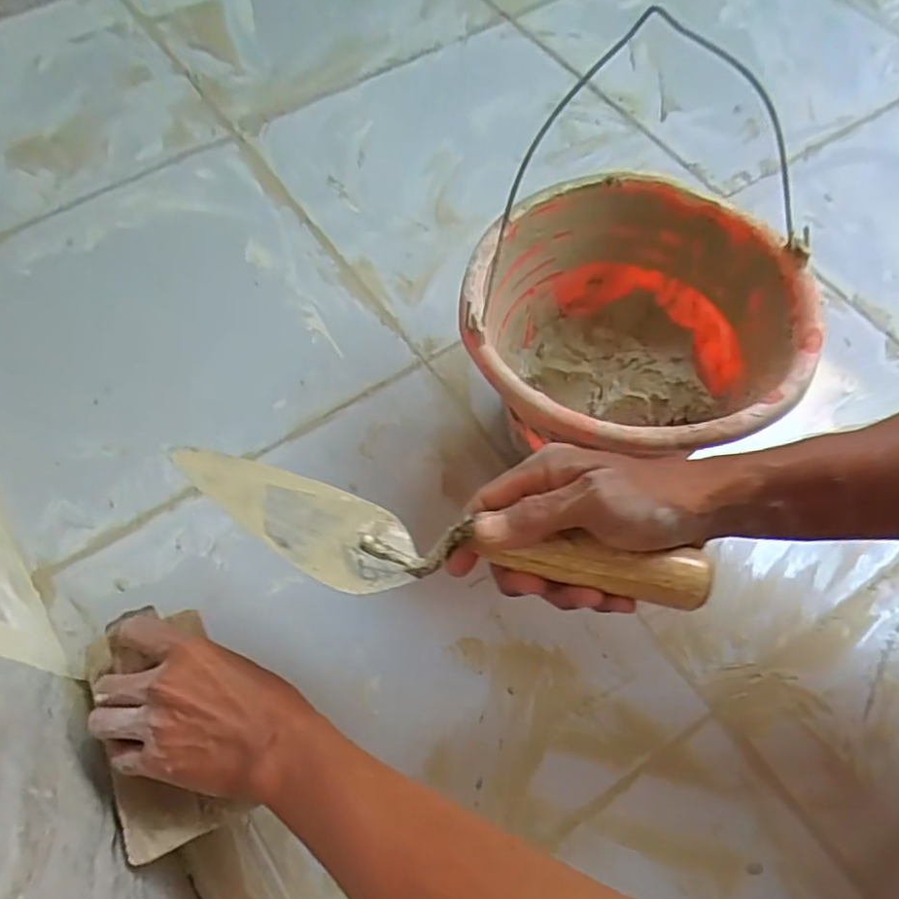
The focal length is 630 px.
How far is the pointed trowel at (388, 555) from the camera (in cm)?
36.3
